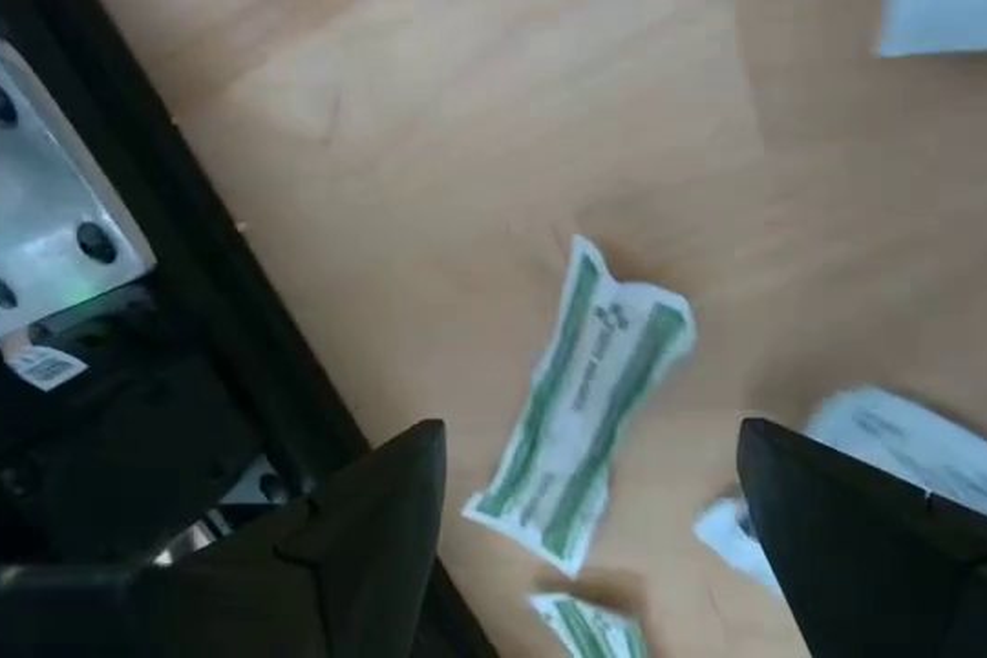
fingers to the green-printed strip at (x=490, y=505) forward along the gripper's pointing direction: 3.7 cm.
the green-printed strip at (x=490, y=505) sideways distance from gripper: Left by 2.2 cm.
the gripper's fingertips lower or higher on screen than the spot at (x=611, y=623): Higher.
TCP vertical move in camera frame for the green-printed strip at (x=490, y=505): Down.
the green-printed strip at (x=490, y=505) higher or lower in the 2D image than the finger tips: Lower.
